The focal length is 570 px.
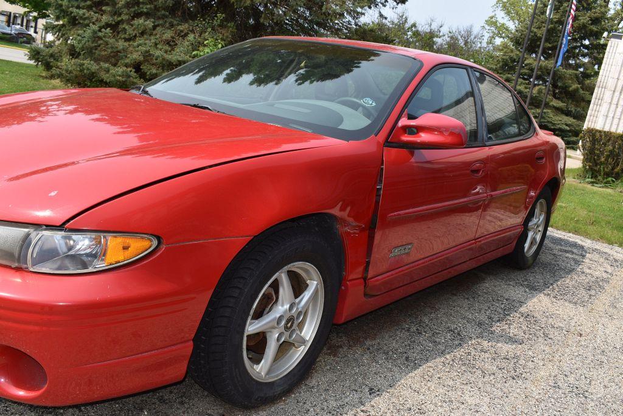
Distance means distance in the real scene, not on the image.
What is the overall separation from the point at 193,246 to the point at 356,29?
11.9 m

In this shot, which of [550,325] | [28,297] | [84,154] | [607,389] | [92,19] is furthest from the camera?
[92,19]

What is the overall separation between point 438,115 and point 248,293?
131 cm

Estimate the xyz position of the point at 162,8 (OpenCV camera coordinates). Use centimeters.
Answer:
(-320, -429, 1230)

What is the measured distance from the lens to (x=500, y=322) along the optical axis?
3.71 m

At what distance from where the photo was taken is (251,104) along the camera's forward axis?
2.94 meters

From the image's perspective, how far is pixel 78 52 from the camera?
41.2 ft

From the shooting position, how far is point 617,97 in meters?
14.1

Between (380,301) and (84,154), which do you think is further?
(380,301)

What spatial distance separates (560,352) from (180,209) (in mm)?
2612

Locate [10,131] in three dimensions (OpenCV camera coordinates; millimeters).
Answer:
(-1179, -302, 2240)

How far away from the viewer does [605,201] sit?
943 cm

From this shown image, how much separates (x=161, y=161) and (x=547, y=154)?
350 cm

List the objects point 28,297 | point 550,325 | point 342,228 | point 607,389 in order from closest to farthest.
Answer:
point 28,297 < point 342,228 < point 607,389 < point 550,325

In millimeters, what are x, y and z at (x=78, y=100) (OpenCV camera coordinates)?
(-1163, -535, 2848)

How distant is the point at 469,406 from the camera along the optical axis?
2.62 m

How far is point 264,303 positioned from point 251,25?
37.2 ft

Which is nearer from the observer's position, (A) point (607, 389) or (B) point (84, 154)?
(B) point (84, 154)

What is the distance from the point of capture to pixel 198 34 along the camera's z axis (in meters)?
12.2

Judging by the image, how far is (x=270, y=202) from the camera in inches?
81.3

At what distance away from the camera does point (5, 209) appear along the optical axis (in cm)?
172

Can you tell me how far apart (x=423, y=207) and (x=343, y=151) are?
2.18ft
